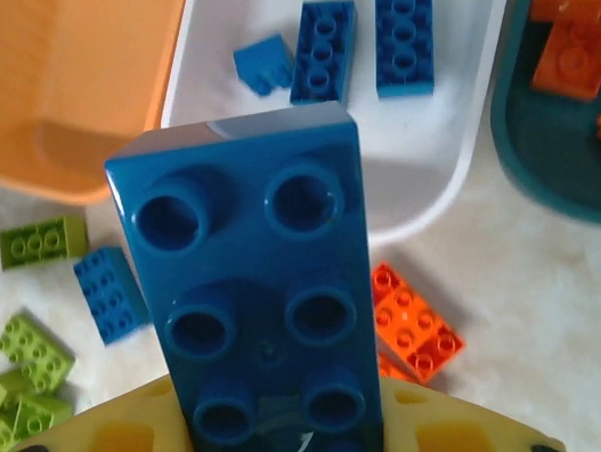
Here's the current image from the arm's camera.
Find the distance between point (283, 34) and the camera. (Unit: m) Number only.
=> 0.297
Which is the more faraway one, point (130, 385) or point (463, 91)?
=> point (130, 385)
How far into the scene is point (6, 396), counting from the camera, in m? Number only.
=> 0.308
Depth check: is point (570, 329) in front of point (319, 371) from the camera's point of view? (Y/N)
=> N
